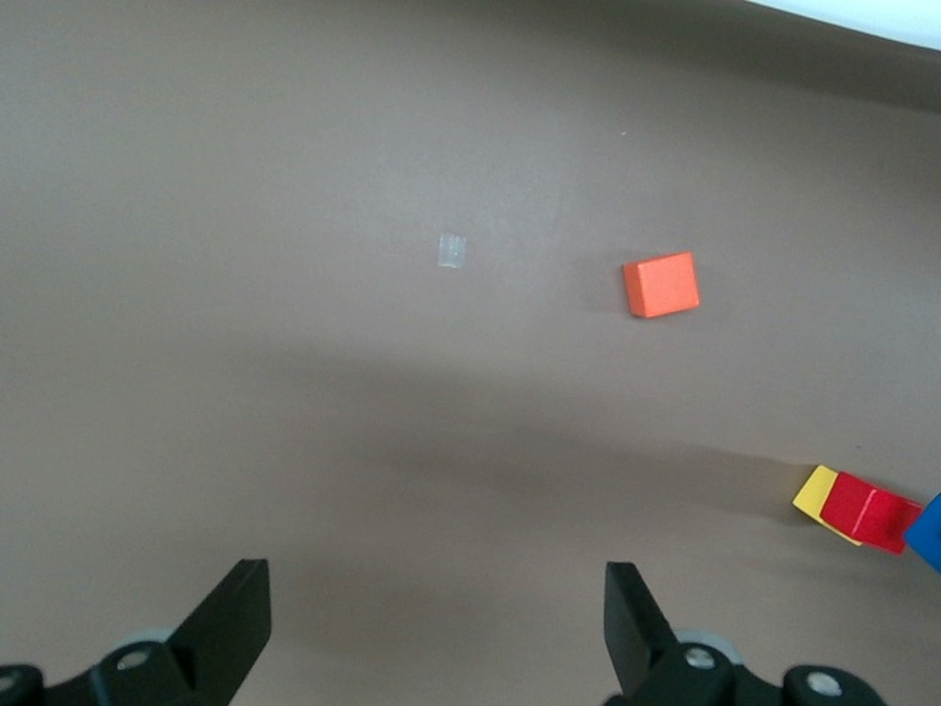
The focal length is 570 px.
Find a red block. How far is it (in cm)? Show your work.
Location: (863, 511)
Opposite edges: (859, 539), (881, 489)
Apparent size = sqrt((881 - 859)**2 + (539 - 489)**2) = 55 px
Real size ~ 4.8 cm
Distance = focal length * real size / apparent size = 570 * 4.8 / 55 = 49.7 cm
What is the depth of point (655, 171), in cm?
53.1
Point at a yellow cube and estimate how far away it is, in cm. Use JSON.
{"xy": [809, 500], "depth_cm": 56.6}
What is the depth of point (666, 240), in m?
0.541
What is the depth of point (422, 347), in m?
0.553
